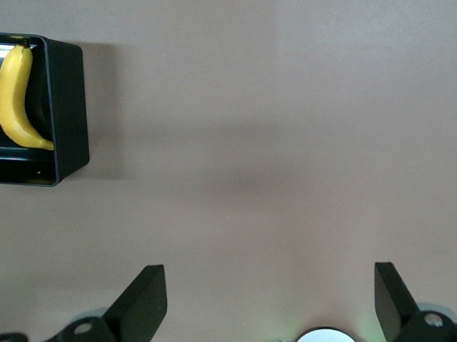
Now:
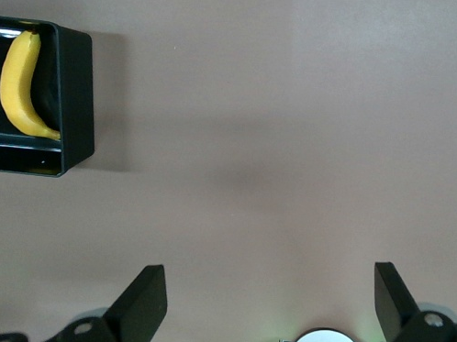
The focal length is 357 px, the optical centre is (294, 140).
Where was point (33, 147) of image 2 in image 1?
[29, 158]
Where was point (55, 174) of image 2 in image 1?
[50, 184]
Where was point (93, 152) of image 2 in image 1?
[88, 162]
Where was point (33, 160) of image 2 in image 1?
[29, 171]
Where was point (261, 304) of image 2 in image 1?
[260, 306]
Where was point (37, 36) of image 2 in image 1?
[28, 49]
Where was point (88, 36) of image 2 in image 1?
[78, 47]
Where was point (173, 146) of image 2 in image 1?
[166, 152]
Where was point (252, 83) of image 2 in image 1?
[241, 87]
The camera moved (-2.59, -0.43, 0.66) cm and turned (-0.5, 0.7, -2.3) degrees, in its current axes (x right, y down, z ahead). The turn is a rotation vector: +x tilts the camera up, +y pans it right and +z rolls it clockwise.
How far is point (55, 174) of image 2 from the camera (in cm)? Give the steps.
Match in image 1: (50, 184)
Lens distortion: small
Without the rotation = (50, 184) rotated by (0.5, -0.7, 2.3) degrees = (42, 171)
Parallax in x = 42 - 55 = -13 px
Pixels from centre = 42 - 294 = -252 px
Depth = (focal length * move right - pixels from centre * move ahead) / parallax = (357 * (-2.59) - (-252) * 0.66) / (-13) = (-924.63 - (-166.32)) / (-13) = -758.31 / (-13) = 58.3 cm
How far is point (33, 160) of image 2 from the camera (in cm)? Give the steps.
Match in image 1: (29, 171)
Lens distortion: small
Without the rotation = (29, 171) rotated by (0.5, -0.7, 2.3) degrees = (21, 157)
Parallax in x = 21 - 33 = -12 px
Pixels from centre = 21 - 294 = -273 px
Depth = (focal length * move right - pixels from centre * move ahead) / parallax = (357 * (-2.59) - (-273) * 0.66) / (-12) = (-924.63 - (-180.18)) / (-12) = -744.45 / (-12) = 62.0 cm
